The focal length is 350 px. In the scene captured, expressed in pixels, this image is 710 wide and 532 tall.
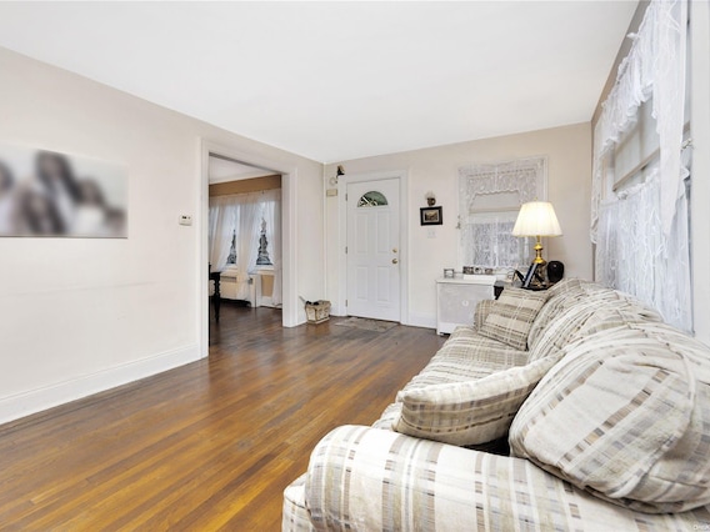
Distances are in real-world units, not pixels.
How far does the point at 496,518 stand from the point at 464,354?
148 centimetres

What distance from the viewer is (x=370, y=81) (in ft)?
8.91

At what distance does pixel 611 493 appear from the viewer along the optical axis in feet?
2.06

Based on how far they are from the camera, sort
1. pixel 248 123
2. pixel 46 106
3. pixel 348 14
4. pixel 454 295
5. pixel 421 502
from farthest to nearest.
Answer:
pixel 454 295
pixel 248 123
pixel 46 106
pixel 348 14
pixel 421 502

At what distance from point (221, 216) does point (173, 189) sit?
398 cm

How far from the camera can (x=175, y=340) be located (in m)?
3.13

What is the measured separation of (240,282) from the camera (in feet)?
21.3

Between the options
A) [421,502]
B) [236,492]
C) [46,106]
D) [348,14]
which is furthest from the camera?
[46,106]

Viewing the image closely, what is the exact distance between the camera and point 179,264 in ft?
10.4

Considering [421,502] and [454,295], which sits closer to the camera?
[421,502]

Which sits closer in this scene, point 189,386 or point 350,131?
point 189,386

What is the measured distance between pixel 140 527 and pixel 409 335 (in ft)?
10.8

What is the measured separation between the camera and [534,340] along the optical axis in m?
2.04

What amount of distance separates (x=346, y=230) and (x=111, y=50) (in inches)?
137

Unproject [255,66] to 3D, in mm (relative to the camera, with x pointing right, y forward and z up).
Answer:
(-706, 2431, 1409)

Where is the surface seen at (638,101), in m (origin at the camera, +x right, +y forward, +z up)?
(1.38, 1.78, 0.80)

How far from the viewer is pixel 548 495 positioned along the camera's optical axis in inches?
26.2

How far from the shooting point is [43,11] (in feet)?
5.89

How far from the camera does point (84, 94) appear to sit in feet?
8.05

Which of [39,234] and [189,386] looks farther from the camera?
[189,386]

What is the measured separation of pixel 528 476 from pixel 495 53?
2541mm

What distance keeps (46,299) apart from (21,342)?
0.30 meters

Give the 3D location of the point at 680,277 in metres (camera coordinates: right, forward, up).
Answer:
(1.20, 1.35, -0.04)
